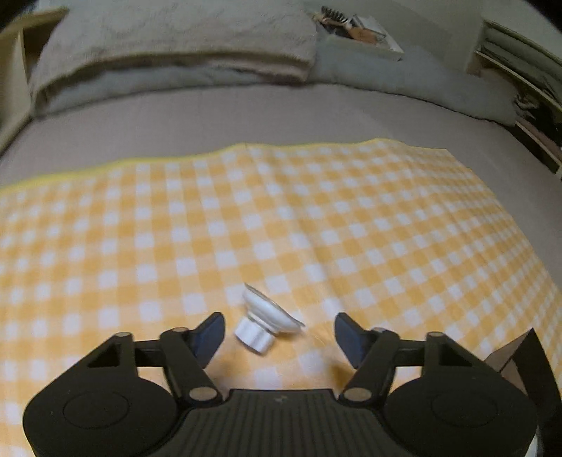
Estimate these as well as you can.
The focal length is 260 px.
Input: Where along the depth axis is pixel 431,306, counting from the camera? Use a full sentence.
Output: Pixel 431,306 lies at roughly 24.8 centimetres from the camera.
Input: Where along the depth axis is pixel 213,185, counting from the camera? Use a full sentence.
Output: Pixel 213,185 lies at roughly 30.9 centimetres from the camera.
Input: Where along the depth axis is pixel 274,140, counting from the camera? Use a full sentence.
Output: Pixel 274,140 lies at roughly 39.7 centimetres from the camera.
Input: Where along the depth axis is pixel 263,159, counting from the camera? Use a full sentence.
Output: Pixel 263,159 lies at roughly 34.2 centimetres from the camera.
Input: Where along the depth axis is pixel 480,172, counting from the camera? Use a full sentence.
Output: Pixel 480,172 lies at roughly 49.6 centimetres from the camera.
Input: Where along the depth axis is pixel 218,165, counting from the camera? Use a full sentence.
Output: Pixel 218,165 lies at roughly 33.0 centimetres from the camera.
